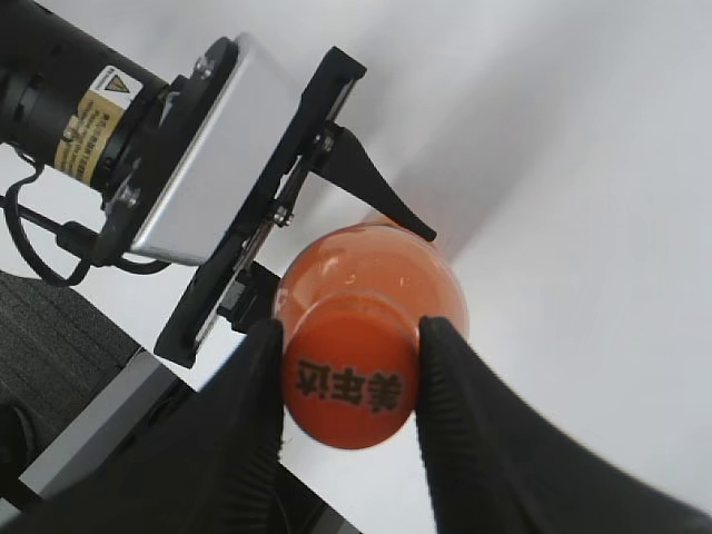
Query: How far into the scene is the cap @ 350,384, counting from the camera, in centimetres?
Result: 10.7
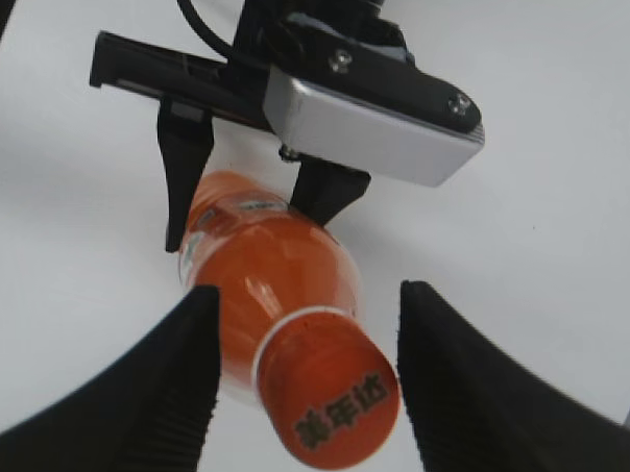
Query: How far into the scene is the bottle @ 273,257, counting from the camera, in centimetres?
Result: 14.5
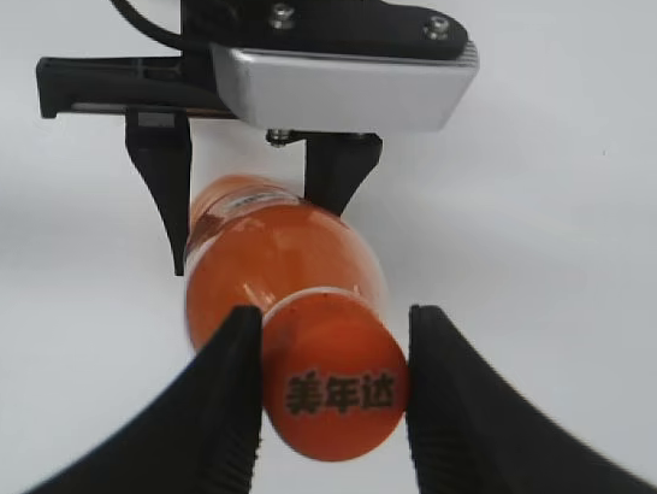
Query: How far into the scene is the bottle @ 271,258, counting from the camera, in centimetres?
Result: 15.1
